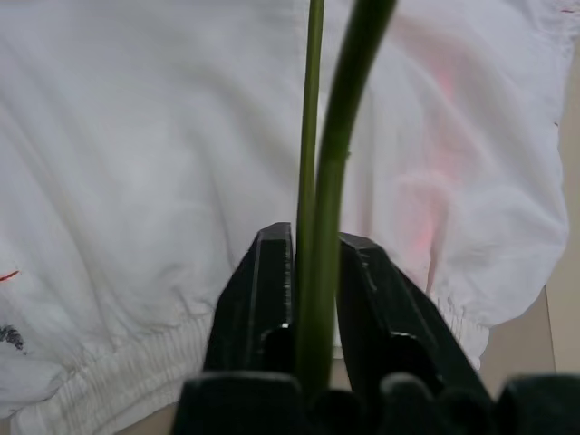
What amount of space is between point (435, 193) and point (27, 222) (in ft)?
0.69

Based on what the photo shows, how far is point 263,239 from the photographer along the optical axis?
75mm

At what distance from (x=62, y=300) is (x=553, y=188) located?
0.995ft

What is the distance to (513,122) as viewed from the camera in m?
0.26

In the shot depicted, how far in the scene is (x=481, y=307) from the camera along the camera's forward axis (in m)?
0.21

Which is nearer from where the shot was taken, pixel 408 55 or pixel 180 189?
pixel 180 189

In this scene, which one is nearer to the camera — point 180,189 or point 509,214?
point 180,189

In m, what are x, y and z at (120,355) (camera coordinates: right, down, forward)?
(-0.068, 0.057, 0.146)

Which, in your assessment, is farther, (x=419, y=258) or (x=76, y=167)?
(x=419, y=258)

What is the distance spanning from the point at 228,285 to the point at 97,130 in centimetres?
13.2

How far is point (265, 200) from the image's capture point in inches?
7.05

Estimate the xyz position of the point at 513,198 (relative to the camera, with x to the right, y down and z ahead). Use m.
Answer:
(0.150, -0.012, 0.238)

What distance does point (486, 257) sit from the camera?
0.723 ft

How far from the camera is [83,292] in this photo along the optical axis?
14.1cm

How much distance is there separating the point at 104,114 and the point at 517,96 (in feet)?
0.93

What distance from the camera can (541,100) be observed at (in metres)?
0.29

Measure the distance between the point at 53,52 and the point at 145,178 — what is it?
7.1cm

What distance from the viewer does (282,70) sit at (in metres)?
0.20

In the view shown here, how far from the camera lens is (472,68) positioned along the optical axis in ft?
0.83

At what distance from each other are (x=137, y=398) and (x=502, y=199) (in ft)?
0.78

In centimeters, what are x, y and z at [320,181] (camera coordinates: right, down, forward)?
(0.7, -0.7, 7.4)
